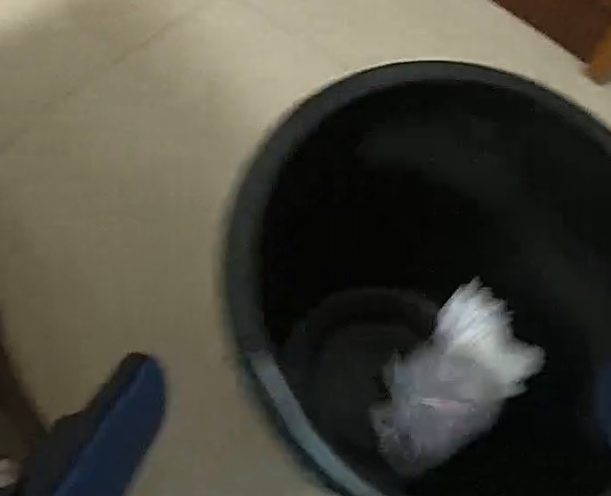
How far off is the point at 359,236 from whoever took this picture? Reply in plain English.
Answer:
38.8 centimeters.
Tell me how far into the scene the point at 60,95 sits, measured from the camera. Reply in plain English.
Answer:
Roughly 52.5 centimeters.
From the camera, how far is the point at 342,410? Reply in plain English.
Answer:
Approximately 41.8 centimeters.
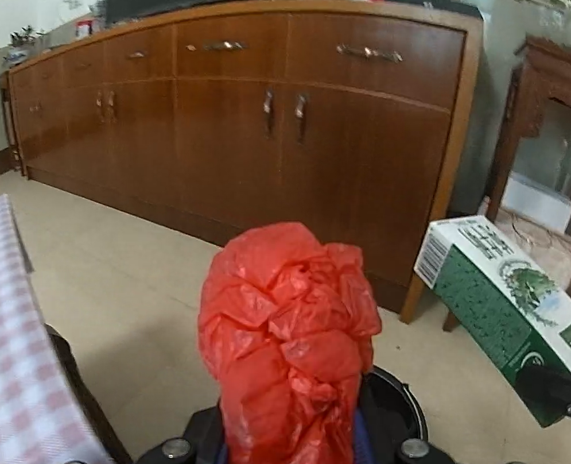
How far off is the point at 125,55 from whoever took this picture? Reply in plain English.
Answer:
99.6 centimeters.
Tell me how far into the scene the point at 185,306 sits, measured from the camera. Reply in plain English.
Answer:
Roughly 89.8 centimeters.
From the camera, how far is the point at 279,248? Reply in plain English.
Answer:
Approximately 13.1 centimeters.
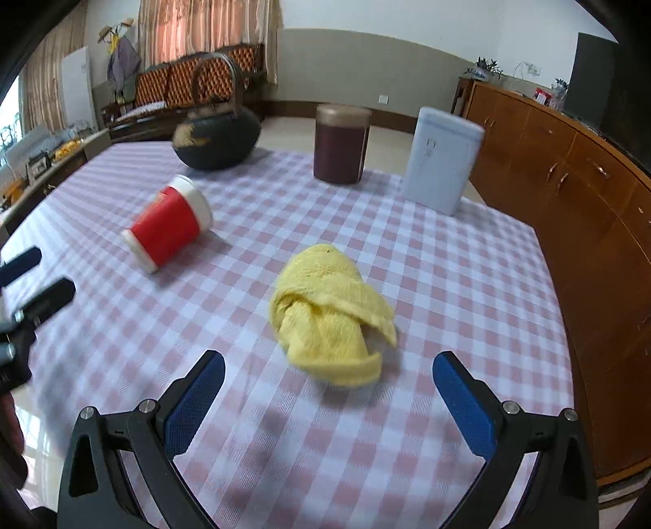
How far off is the point at 309,102 from whoever took this picture? Reply in plain English.
Answer:
194.3 centimeters.
Tell me how far into the scene the point at 237,290 sits, measured from the camera. Reply in plain English.
Answer:
Roughly 19.6 centimeters.
From the camera, how far is the point at 523,322? Reply in plain English.
Answer:
Approximately 19.0 centimeters.
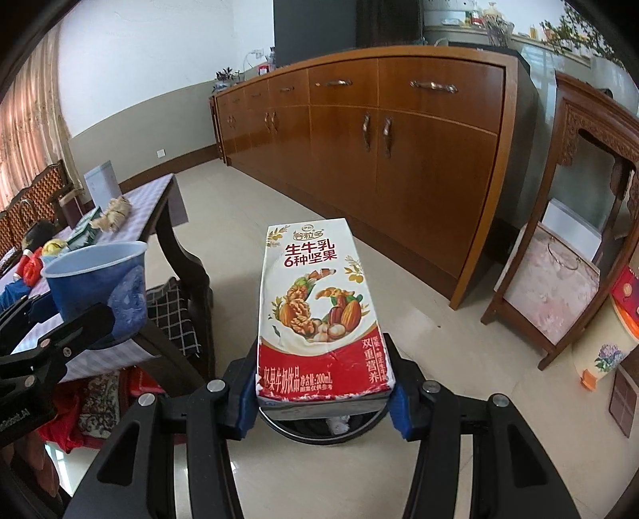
How far off is the point at 207,315 from whoever took this picture? Reply in plain English.
Answer:
65.1 centimeters.
Tell me how far into the scene the point at 520,305 sits, measured from the camera. Reply in plain English.
Answer:
Roughly 55.2 centimeters.
From the camera, how far is the point at 127,157? Reply in plain English.
Answer:
Approximately 176.7 centimeters.
